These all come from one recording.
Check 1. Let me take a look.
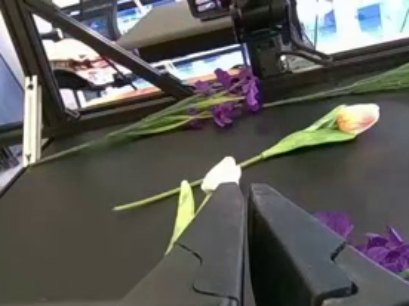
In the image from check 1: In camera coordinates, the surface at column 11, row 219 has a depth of 570 mm.
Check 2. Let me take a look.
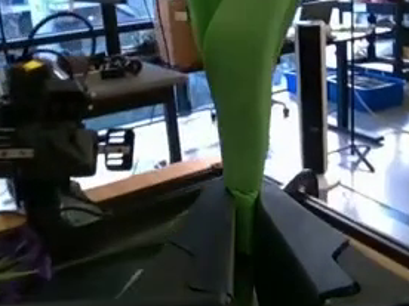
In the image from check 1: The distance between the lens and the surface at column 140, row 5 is 3282 mm.
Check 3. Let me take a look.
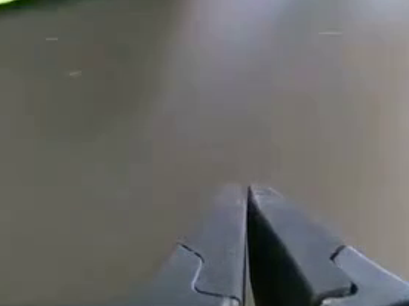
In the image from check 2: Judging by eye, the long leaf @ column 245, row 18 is 93 mm from the camera.
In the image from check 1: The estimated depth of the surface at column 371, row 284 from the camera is 64 mm.
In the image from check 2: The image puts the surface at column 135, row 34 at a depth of 3122 mm.
